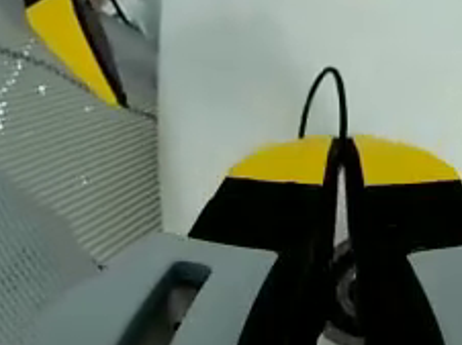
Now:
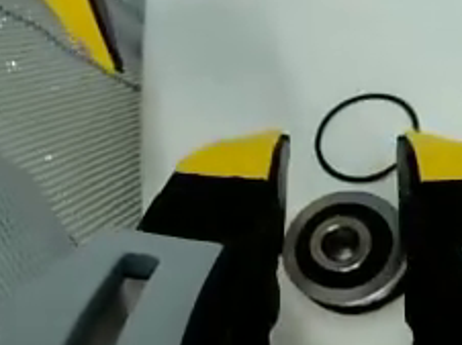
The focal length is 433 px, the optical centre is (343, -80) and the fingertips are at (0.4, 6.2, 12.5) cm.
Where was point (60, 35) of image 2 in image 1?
[67, 73]
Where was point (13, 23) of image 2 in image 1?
[20, 61]
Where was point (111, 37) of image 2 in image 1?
[113, 73]
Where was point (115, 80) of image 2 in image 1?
[131, 109]
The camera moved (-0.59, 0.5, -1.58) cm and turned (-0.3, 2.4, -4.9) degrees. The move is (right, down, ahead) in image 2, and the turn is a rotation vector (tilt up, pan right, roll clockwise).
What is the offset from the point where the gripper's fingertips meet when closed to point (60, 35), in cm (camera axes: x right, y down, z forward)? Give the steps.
In image 1: (67, 73)
Lens distortion: too large to triangulate
Depth ~ 21.4 cm
Right of the camera ~ -17.0 cm
Down from the camera ~ 7.0 cm
Offset = (right, down, depth) - fingertips = (-17.0, 7.0, 21.4) - (0.4, 6.2, 12.5) = (-17.4, 0.8, 8.9) cm
Would the fingertips close on that exact spot? no
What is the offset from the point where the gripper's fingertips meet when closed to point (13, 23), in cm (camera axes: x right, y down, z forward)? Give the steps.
In image 1: (20, 61)
Lens distortion: too large to triangulate
Depth ~ 18.9 cm
Right of the camera ~ -18.8 cm
Down from the camera ~ 5.9 cm
Offset = (right, down, depth) - fingertips = (-18.8, 5.9, 18.9) - (0.4, 6.2, 12.5) = (-19.2, -0.3, 6.4) cm
Would the fingertips close on that exact spot? no
